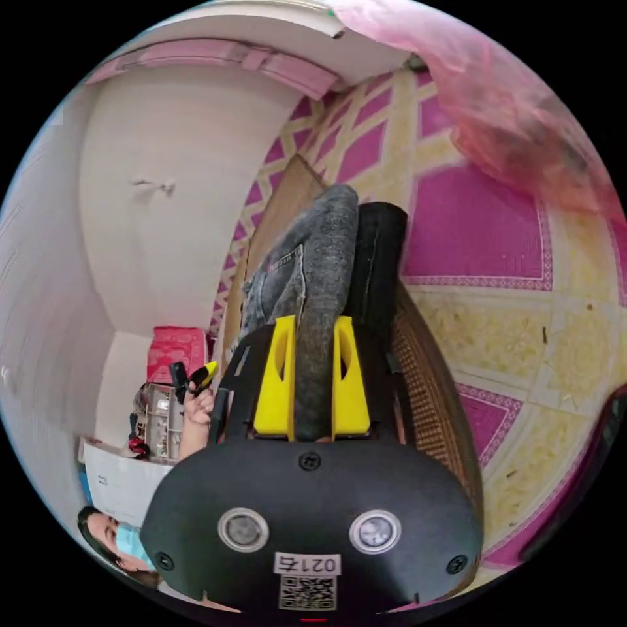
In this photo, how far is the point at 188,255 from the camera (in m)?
1.804

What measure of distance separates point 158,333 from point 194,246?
1960 mm

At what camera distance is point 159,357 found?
2450 mm

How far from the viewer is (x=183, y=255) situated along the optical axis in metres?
1.779

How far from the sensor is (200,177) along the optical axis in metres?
1.189

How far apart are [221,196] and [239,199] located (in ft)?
0.575

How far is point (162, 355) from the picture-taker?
249.0 centimetres

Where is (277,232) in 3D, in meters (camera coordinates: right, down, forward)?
(-0.216, -0.477, 0.938)

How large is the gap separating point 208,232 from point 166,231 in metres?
0.510

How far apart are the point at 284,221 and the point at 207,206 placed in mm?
1228

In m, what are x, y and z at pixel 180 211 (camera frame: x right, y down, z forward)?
(-1.359, -1.083, 1.377)

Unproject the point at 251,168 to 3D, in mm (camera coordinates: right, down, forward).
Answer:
(-565, -1310, 1248)

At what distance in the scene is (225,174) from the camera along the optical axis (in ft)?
4.057

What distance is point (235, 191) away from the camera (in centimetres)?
139.0

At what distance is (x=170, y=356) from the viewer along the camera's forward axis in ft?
8.333

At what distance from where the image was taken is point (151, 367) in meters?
2.334
